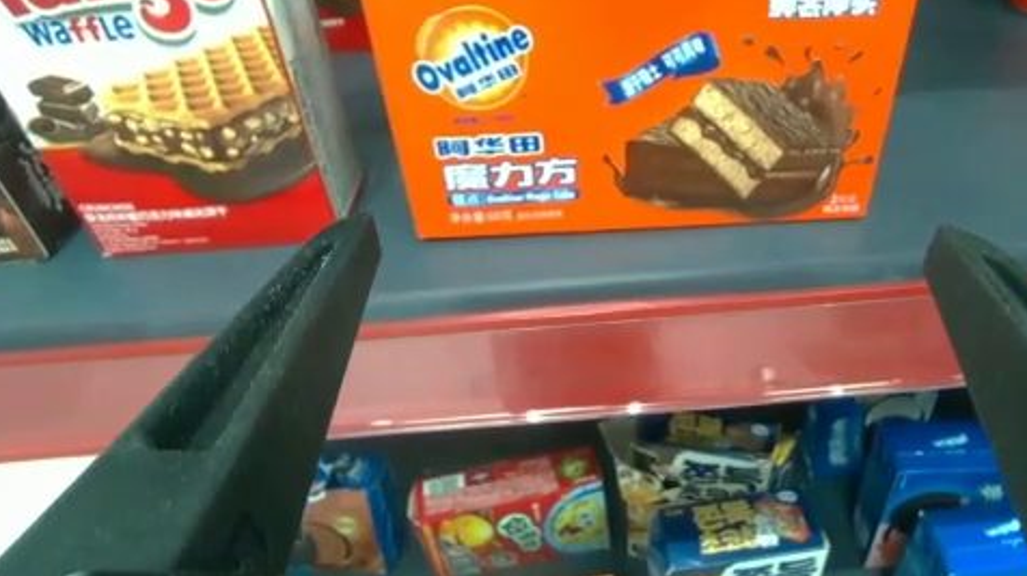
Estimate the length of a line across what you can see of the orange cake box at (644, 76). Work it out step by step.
Actual size ≈ 17.4 cm
Edge pixels: (383, 89), (900, 64)
Size in pixels = √((900 - 383)² + (89 - 64)²) = 518 px
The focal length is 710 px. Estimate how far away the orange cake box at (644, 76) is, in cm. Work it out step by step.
Depth = focal length · actual size / size in pixels = 710 · 17.4 / 518 = 23.8 cm
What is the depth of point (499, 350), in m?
0.24
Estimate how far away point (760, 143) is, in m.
0.25
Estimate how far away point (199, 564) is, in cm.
6.9
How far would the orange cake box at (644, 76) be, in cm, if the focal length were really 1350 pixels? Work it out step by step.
Depth = focal length · actual size / size in pixels = 1350 · 17.4 / 518 = 45.3 cm
